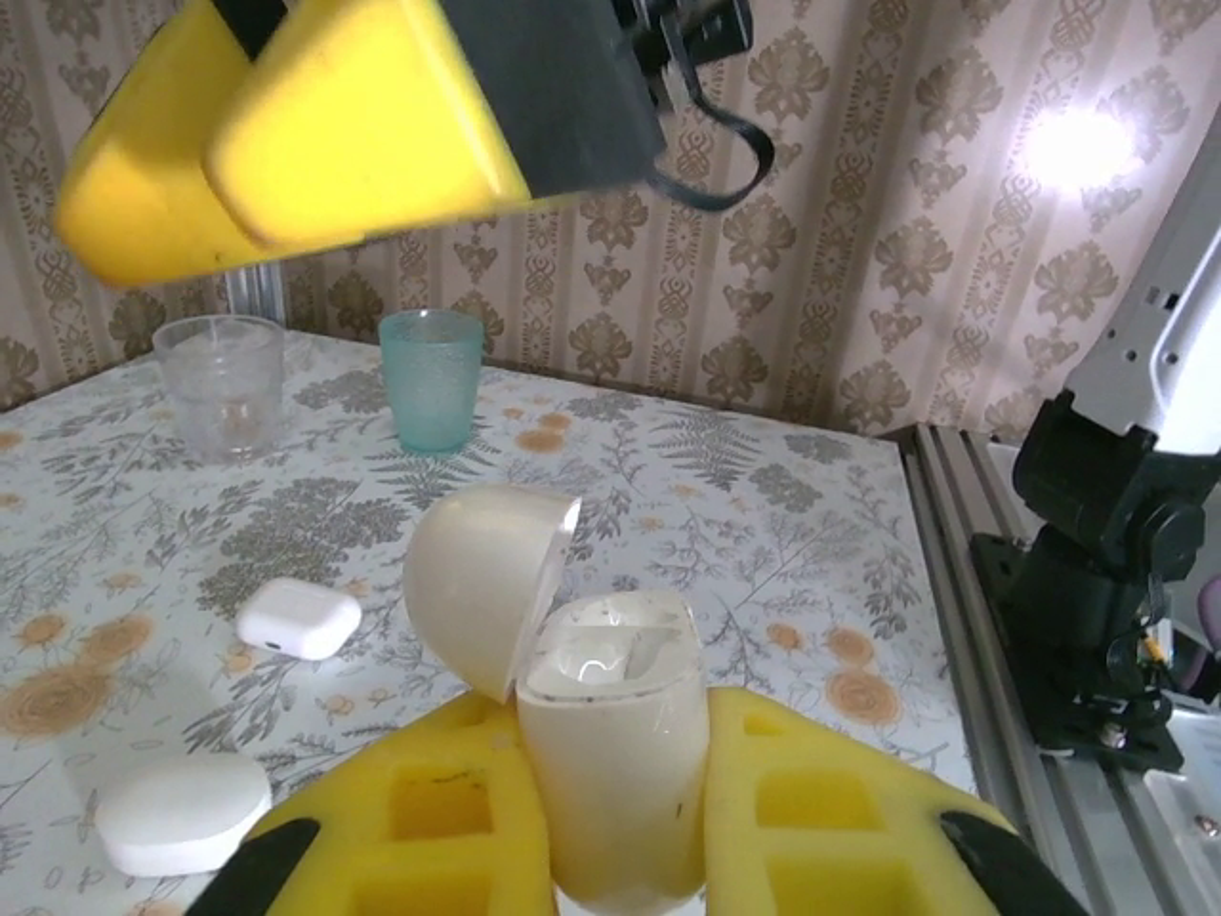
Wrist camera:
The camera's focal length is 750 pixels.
Q: How long do you think the teal cup at pixel (434, 378) is?
A: Around 4.4 inches long.
Q: Of the two, the floral table at pixel (764, 552) and the egg-shaped white container at pixel (607, 728), which is closest to the camera?
A: It's the egg-shaped white container.
Q: Depth comparison between the charging case at pixel (302, 619) and the white disc at pixel (182, 813): which is farther?
A: It's the charging case.
Q: Please work out how wide the charging case at pixel (302, 619) is.
A: Close to 1.5 inches.
Q: Planning a pinch grasp: is the teal cup at pixel (434, 378) narrower than the 1 inch finger gap?
A: No
Q: At what distance from the camera does the teal cup at pixel (434, 378) appear?
A: Around 21.5 inches.
